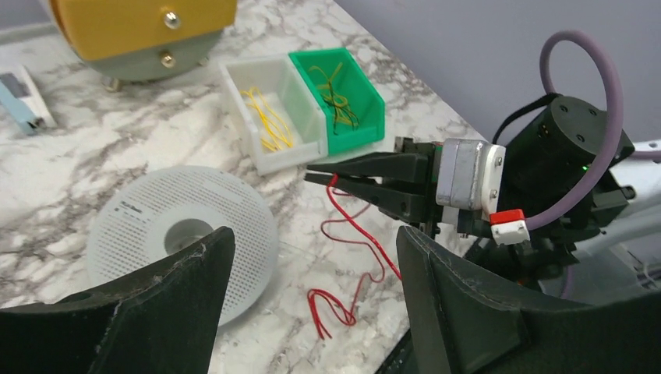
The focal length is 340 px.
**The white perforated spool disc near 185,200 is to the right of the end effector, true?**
no

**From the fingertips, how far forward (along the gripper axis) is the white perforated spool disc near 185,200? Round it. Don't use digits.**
seventeen centimetres

